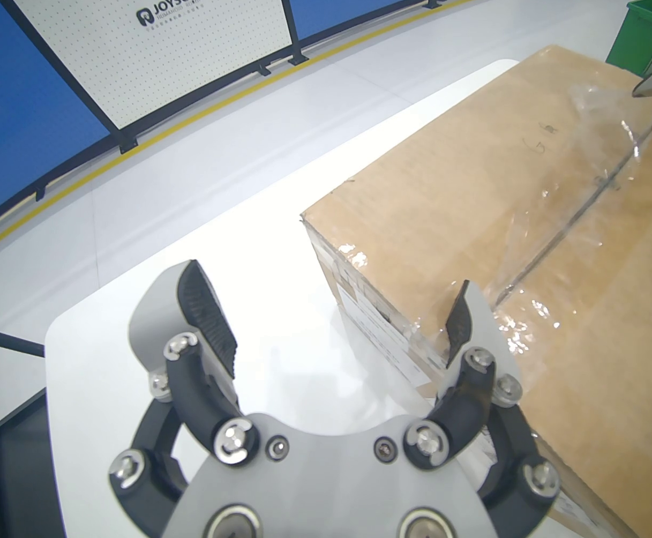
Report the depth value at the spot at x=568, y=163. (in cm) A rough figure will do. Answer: The camera is 15 cm from the spot at x=568, y=163.
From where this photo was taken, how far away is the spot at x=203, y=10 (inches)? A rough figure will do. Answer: Depth: 61 in.
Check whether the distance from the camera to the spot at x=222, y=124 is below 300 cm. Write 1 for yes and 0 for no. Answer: 1
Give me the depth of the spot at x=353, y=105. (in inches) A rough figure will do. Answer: 63 in or so.
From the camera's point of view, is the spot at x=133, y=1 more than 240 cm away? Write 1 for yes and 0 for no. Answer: 0
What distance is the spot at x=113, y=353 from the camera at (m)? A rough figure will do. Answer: About 0.33 m from the camera.
